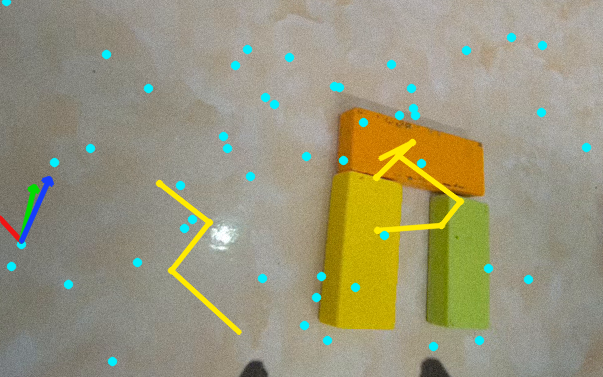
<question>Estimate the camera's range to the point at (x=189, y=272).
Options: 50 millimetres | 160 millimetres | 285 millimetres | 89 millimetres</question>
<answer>160 millimetres</answer>
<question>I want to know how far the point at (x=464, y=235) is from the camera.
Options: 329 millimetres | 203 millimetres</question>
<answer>203 millimetres</answer>
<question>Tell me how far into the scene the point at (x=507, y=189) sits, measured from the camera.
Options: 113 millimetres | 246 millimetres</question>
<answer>246 millimetres</answer>
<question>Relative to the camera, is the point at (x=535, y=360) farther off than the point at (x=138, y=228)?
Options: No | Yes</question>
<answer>Yes</answer>
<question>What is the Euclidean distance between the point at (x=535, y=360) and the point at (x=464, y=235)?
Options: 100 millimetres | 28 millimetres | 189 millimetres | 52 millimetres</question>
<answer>100 millimetres</answer>
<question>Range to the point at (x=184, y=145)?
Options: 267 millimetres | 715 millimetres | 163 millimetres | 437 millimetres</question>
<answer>163 millimetres</answer>
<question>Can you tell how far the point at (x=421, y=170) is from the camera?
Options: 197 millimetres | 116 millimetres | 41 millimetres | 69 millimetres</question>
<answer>197 millimetres</answer>
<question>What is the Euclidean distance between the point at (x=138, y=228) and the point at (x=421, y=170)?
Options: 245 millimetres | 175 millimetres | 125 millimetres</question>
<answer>125 millimetres</answer>
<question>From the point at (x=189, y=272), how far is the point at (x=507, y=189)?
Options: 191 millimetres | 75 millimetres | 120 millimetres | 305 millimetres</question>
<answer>191 millimetres</answer>
